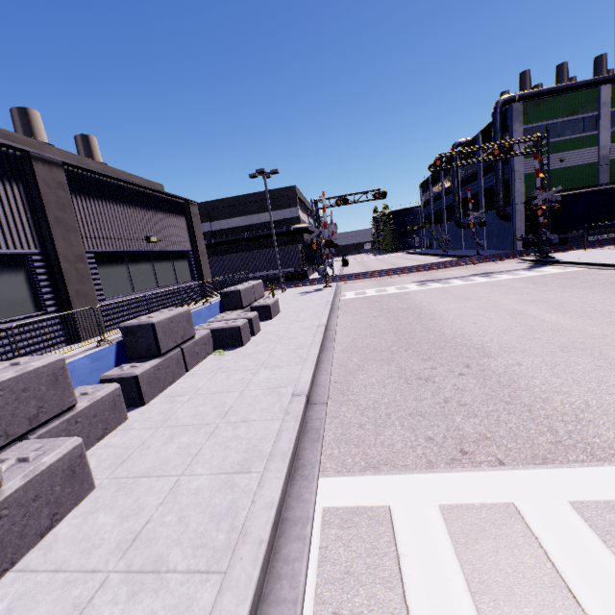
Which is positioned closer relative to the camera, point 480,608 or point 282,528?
point 480,608

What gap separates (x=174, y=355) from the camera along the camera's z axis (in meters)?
8.52

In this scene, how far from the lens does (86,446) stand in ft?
18.2

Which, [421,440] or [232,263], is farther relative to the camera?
[232,263]

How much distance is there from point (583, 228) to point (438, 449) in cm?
3461

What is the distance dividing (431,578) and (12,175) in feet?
36.5

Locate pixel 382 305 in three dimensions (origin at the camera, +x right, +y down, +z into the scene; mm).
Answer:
(3963, -126, 16156)

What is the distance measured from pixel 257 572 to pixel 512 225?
128ft

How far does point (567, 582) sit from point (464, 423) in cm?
254

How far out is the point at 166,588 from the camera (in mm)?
2904

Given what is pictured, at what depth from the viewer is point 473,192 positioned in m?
43.5

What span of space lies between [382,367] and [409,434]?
118 inches

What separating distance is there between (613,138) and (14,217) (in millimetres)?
47114

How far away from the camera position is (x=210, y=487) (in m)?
4.16

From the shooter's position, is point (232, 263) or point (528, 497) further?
point (232, 263)

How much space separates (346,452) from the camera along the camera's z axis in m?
4.89

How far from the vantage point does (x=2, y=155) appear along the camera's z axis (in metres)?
7.29

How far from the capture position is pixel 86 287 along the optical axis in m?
8.89

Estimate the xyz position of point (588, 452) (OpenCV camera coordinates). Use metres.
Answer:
(3.80, 1.96, 4.16)

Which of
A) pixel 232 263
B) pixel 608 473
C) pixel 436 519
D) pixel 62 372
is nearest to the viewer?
pixel 436 519

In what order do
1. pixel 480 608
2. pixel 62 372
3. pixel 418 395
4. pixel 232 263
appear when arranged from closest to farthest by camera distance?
1. pixel 480 608
2. pixel 62 372
3. pixel 418 395
4. pixel 232 263

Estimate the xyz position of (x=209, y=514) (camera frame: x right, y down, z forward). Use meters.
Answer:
(-1.17, 2.49, 3.70)

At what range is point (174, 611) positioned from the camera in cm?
270
